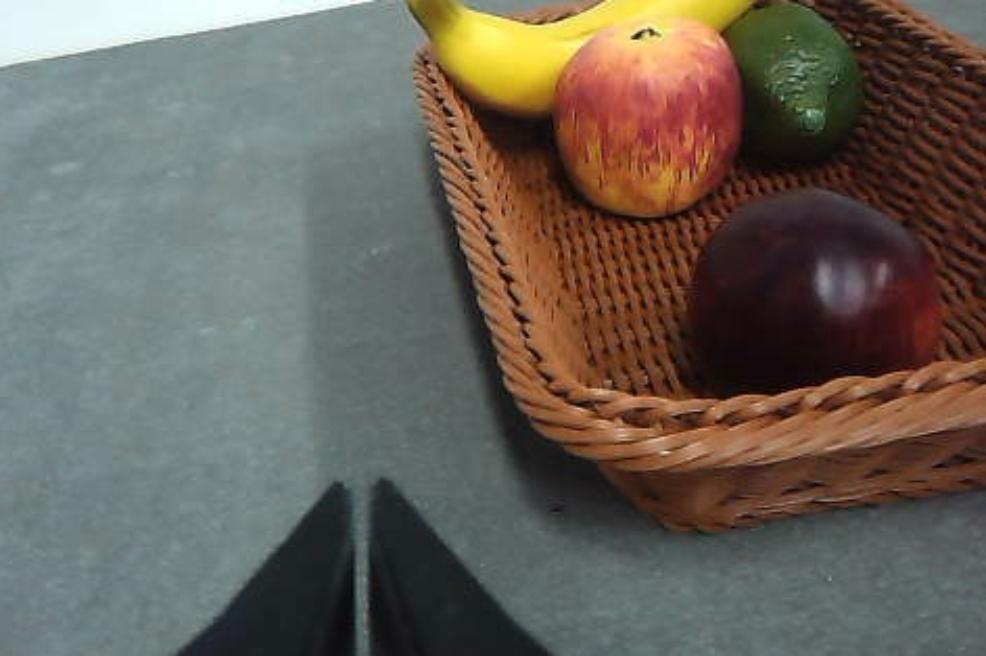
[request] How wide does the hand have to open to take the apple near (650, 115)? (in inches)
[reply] 2.7 in
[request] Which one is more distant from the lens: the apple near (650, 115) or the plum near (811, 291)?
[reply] the apple
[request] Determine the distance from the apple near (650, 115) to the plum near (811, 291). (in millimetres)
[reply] 115 mm
